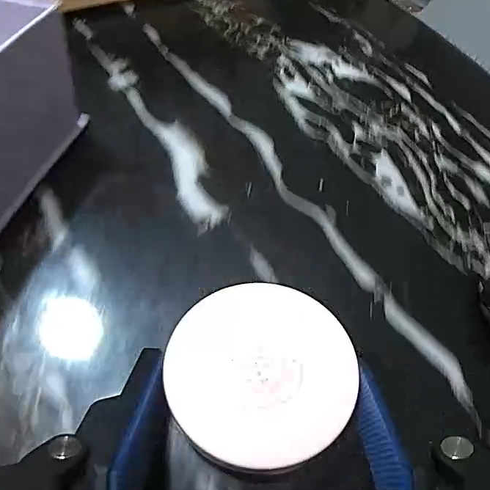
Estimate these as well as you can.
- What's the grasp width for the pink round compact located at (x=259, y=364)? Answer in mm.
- Somewhere near 48 mm.
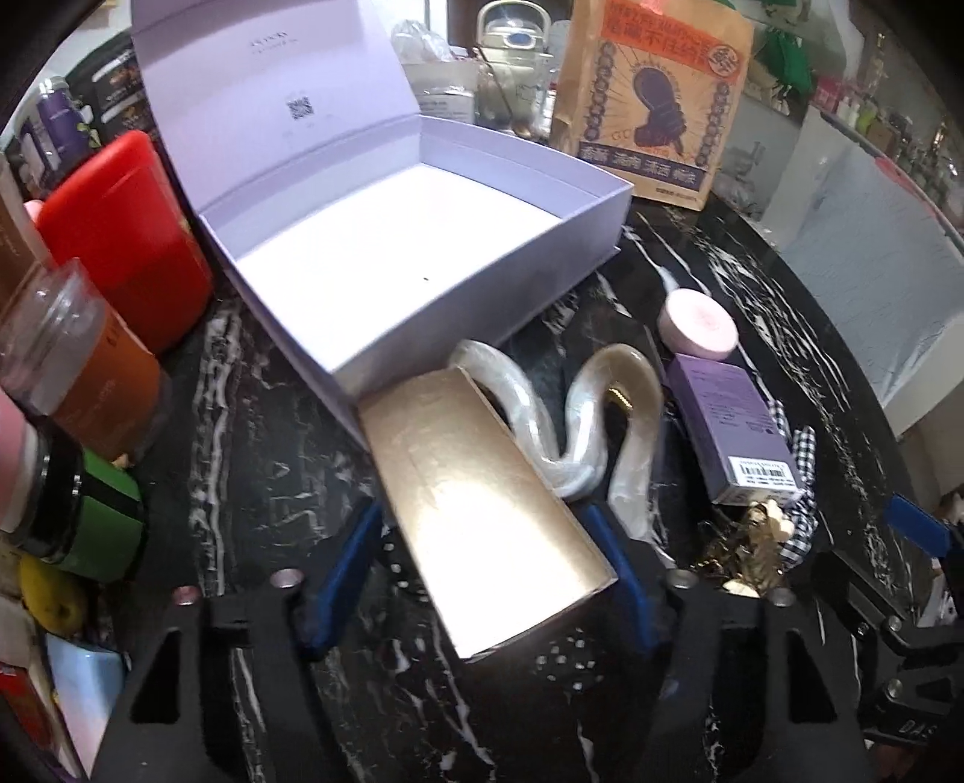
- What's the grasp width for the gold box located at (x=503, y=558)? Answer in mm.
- Somewhere near 42 mm.
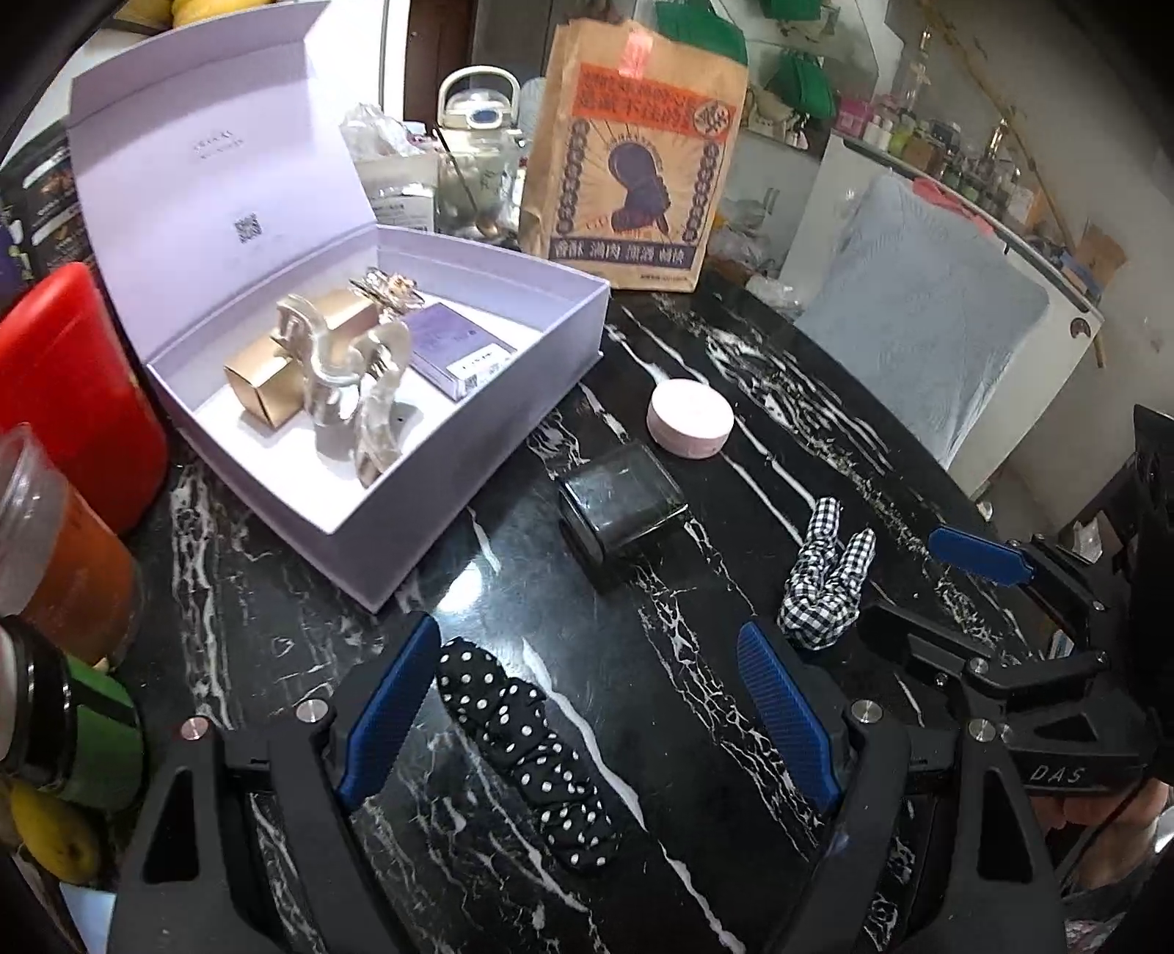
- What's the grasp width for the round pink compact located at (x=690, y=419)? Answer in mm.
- Somewhere near 47 mm.
